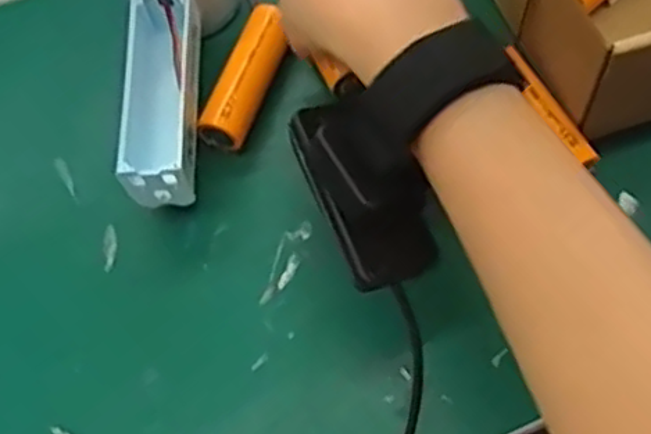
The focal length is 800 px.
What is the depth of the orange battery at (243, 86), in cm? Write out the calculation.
Endpoints: (276, 5), (212, 146)
Physical size: about 7.3 cm
Apparent size = sqrt((276 - 212)^2 + (146 - 5)^2) = 155 px
Distance from the camera = focal length * physical size / apparent size = 800 * 7.3 / 155 = 37.7 cm
